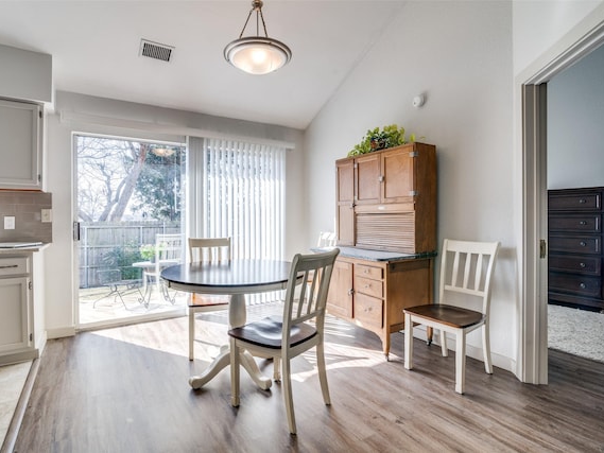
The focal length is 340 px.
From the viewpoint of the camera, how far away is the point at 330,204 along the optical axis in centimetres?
433

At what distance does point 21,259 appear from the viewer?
2536 mm

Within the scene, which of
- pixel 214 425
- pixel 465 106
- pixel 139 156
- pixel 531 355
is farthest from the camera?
pixel 139 156

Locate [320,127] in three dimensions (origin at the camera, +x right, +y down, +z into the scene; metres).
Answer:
(0.23, -1.33, 4.54)

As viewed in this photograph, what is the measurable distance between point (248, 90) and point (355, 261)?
2.31 metres

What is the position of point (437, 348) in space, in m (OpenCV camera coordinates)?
(1.19, 1.07, 3.01)

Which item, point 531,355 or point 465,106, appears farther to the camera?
point 465,106

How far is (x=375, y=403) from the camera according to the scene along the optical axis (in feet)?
6.86

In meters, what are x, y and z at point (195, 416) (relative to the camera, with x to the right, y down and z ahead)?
(-0.62, 1.10, 1.91)

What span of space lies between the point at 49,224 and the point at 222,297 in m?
1.82

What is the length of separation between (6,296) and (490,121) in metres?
4.00

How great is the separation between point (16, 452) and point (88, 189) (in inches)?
101

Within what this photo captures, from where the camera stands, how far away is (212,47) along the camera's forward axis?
3.16 metres

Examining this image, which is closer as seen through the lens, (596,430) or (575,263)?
(596,430)

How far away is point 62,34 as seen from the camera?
8.74 feet

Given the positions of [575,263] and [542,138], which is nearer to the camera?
[542,138]

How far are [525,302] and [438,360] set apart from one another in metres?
0.79

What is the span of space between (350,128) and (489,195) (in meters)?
1.85

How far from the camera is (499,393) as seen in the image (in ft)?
7.33

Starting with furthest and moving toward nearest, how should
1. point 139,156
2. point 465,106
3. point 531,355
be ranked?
point 139,156
point 465,106
point 531,355

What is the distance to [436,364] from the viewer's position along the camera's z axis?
2.67 meters

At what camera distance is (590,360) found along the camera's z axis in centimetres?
274

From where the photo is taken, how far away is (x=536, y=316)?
2376 millimetres
